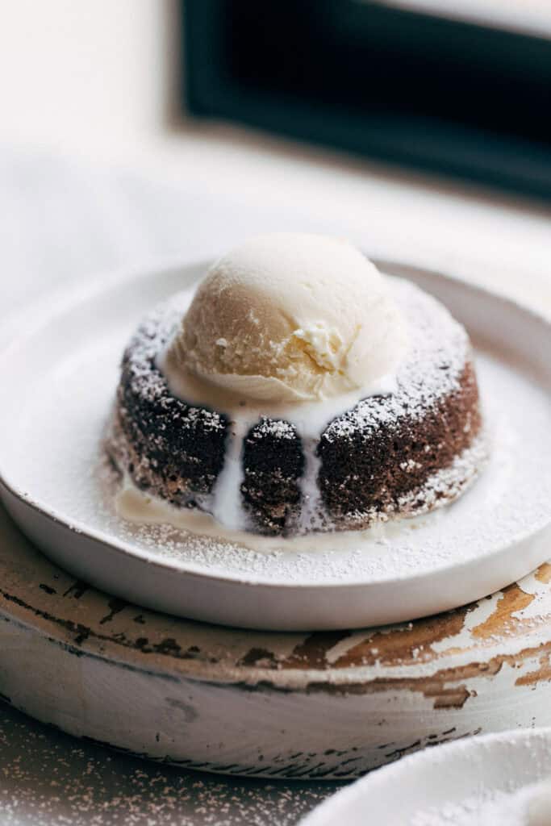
<question>The scoop of vanilla ice cream less wide than 0.1 m?</question>
<answer>yes</answer>
<question>Whats the length of the chocolate lava cake
I need it in m.</question>
<answer>0.085 m, roughly.</answer>
